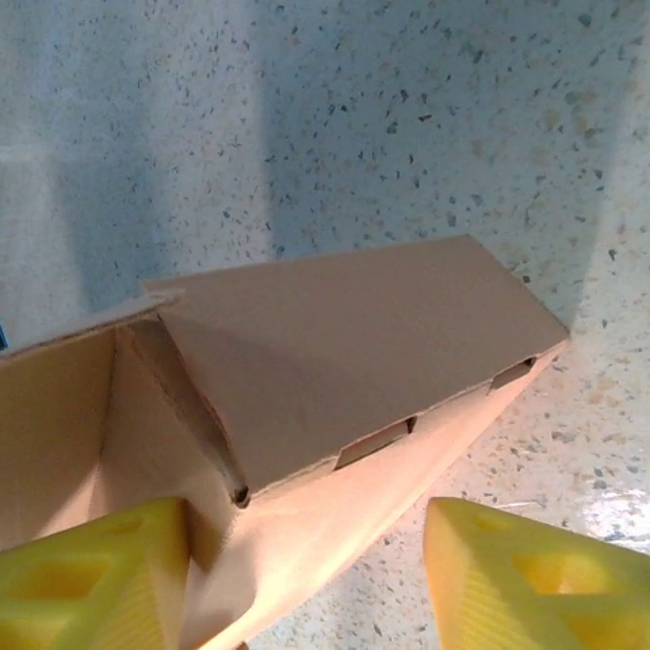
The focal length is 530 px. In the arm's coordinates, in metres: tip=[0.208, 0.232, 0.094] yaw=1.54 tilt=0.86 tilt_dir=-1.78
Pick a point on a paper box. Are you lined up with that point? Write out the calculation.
Paper box: at (339, 339)
Spot straight below the gripper: (307, 527)
Gap right in the image ~ -0.008 m (measured in the arm's xy plane; from this camera angle, the point appears right of the landing spot)
Gap up in the image ~ 0.029 m
Image right, in the arm's axes = (cos(yaw), sin(yaw)) = (cos(1.54), sin(1.54)) = (0.031, 1.000)
Image up, in the arm's axes = (-sin(yaw), cos(yaw)) = (-1.000, 0.031)
Move = gap right * image right + gap up * image up = -0.008 * (0.031, 1.000) + 0.029 * (-1.000, 0.031) = (-0.029, -0.007) m
Target = tip + move = (0.208, 0.232) + (-0.029, -0.007) = (0.179, 0.225) m
Length of the move = sqrt((-0.029)**2 + (-0.007)**2) = 0.030 m
Lined up (within 0.02 m)? 0.030 >= 0.02, so no
